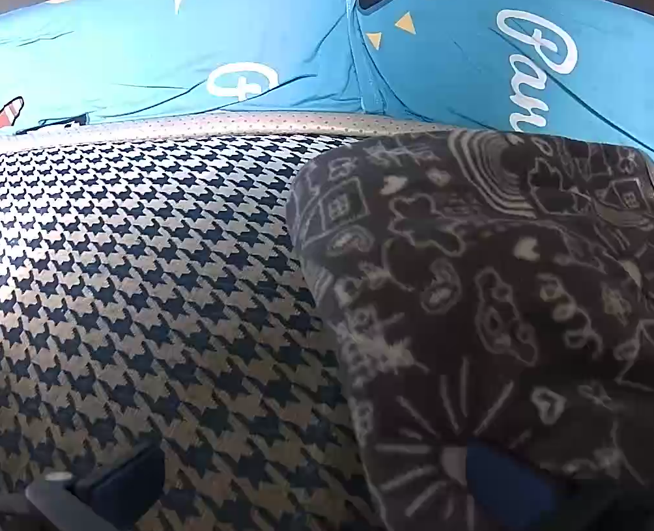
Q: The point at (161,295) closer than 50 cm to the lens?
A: Yep
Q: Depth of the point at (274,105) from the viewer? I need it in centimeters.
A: Roughly 46.2 cm.
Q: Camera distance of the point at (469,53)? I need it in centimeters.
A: Around 41.9 cm.
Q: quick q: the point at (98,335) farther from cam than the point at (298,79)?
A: Nope
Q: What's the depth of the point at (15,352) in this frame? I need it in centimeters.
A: Maybe 23.0 cm.
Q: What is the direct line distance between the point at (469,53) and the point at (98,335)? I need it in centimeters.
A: Somewhere around 39.6 cm.
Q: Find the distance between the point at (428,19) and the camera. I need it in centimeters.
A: 41.4 cm.
